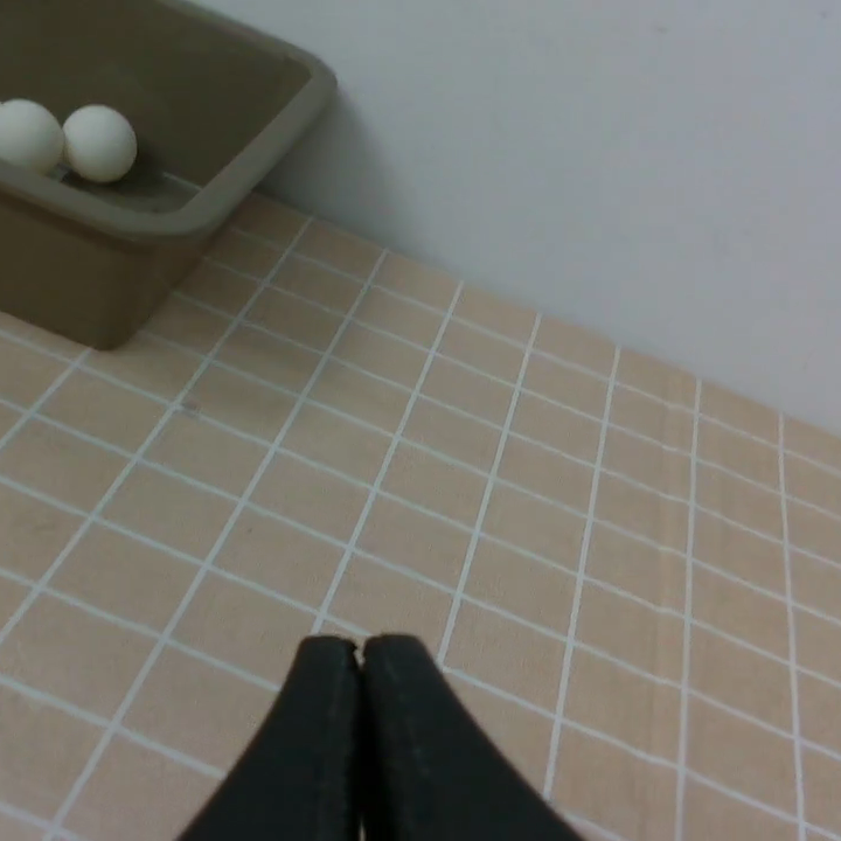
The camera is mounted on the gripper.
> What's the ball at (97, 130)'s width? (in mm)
~37 millimetres
